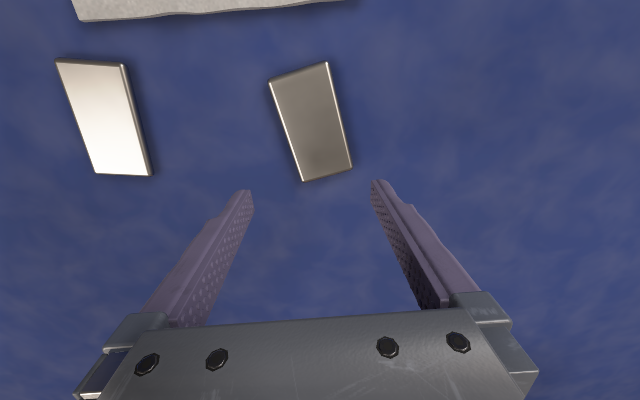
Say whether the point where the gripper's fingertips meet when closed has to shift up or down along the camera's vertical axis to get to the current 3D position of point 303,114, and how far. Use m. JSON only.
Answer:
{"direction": "up", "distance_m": 0.065}

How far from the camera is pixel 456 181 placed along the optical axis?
0.764 ft

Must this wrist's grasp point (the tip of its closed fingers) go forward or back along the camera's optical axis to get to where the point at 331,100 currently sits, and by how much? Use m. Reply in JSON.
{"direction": "forward", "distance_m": 0.022}

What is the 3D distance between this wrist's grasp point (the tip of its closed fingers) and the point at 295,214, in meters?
0.080

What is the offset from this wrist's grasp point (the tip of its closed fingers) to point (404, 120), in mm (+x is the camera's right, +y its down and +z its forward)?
(77, -64, 38)

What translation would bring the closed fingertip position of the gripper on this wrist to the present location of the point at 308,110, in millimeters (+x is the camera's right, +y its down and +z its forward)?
(-3, -68, 25)

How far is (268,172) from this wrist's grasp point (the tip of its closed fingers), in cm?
7.3

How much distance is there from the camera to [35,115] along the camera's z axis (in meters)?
0.197

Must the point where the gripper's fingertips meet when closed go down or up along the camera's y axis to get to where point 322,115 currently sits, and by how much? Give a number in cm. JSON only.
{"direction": "up", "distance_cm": 6.5}

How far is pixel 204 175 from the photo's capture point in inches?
8.79

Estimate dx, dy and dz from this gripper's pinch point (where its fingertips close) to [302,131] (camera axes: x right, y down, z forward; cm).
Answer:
(-0.9, -5.3, 3.2)

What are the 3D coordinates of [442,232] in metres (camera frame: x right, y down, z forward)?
(0.130, 0.035, 0.259)

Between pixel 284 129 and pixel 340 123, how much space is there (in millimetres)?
46

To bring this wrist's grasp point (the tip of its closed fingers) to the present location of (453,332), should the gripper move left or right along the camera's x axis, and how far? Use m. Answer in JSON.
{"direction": "right", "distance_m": 0.036}

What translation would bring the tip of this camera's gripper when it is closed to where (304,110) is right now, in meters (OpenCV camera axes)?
(-0.006, -0.068, 0.025)

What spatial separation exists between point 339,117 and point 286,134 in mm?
45

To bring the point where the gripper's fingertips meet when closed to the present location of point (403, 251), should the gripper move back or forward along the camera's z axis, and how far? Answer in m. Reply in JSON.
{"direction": "back", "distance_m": 0.062}

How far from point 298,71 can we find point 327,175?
0.085 meters

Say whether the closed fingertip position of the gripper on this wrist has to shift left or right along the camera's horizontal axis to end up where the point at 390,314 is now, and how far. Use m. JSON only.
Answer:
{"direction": "right", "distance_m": 0.023}

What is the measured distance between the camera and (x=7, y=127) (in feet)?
0.656
